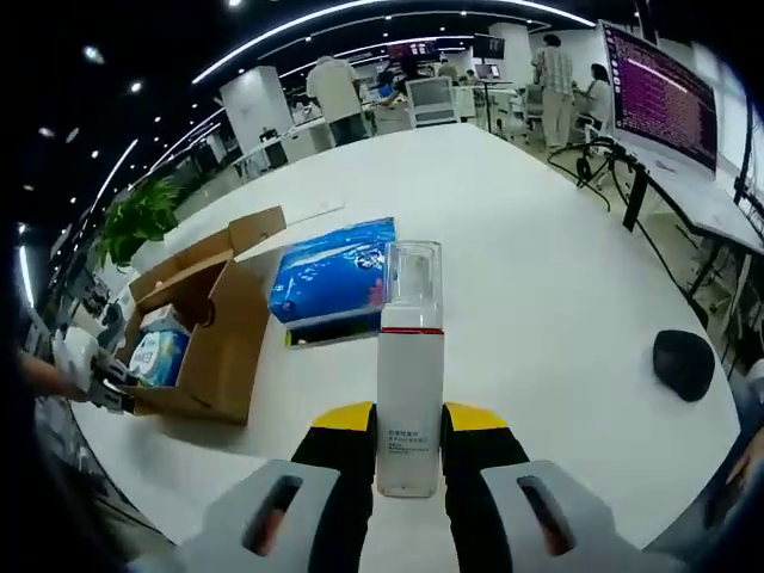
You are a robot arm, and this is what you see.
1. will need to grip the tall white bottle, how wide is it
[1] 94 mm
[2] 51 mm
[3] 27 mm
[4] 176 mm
3
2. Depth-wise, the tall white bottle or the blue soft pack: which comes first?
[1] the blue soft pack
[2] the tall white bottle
2
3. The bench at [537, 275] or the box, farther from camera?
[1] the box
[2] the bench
2
